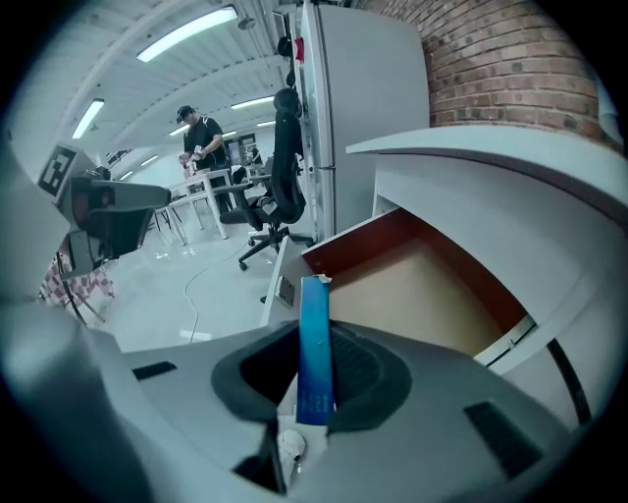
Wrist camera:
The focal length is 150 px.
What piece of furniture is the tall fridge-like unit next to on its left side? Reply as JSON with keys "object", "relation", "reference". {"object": "tall fridge-like unit", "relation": "next to", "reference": "black office chair"}
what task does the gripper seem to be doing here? It seems to be putting a blue box into an open drawer or taking it out.
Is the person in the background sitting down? No, they're standing.
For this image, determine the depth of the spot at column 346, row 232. Around 31.3 cm
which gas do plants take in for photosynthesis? Carbon dioxide
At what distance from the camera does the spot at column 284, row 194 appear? Around 85.8 cm
